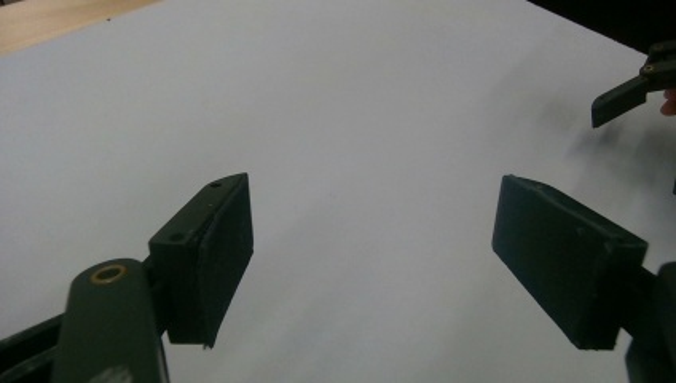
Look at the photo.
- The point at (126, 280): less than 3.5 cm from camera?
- No.
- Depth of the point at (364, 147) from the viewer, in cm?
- 25.0 cm.
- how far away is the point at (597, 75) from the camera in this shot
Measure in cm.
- 35.1 cm.
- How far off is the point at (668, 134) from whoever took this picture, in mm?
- 309 mm.
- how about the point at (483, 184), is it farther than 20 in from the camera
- No.
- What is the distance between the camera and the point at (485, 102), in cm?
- 30.1 cm.
